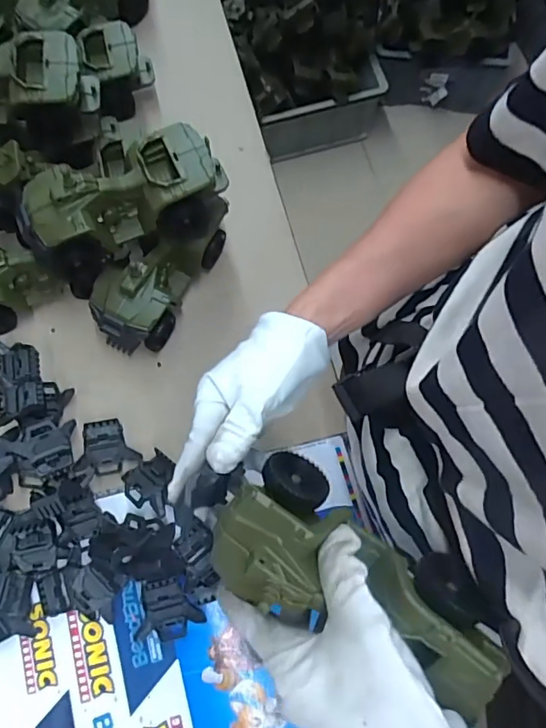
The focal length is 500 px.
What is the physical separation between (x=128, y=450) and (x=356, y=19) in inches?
49.77

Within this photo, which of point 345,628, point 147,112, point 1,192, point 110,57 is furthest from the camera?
point 147,112

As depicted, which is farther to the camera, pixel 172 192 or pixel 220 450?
pixel 172 192

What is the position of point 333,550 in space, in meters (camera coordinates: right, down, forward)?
(0.035, 0.112, 0.297)

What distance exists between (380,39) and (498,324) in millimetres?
1337

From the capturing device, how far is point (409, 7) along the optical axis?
131.8 centimetres

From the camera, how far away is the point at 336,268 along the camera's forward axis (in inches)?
14.36

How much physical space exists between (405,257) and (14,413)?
39.3 centimetres

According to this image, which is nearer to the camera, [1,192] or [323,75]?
[1,192]

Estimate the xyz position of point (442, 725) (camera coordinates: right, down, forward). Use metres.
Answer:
(0.083, 0.179, 0.245)

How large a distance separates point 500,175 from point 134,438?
38.6 cm

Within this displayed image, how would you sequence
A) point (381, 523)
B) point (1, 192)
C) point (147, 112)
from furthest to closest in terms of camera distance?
1. point (147, 112)
2. point (1, 192)
3. point (381, 523)

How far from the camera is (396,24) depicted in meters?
1.33

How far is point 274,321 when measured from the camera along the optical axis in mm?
356

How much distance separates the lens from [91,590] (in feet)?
1.46

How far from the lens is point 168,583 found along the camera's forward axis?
0.46m

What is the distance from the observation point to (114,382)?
531mm

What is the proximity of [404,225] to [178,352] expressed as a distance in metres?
0.29

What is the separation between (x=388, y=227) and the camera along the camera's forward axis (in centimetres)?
36.6

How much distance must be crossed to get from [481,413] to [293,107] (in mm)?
1223

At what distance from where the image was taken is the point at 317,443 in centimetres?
52.9

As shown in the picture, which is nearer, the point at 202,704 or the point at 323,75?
the point at 202,704

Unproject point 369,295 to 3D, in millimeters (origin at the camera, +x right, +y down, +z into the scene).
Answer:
(66, -46, 365)
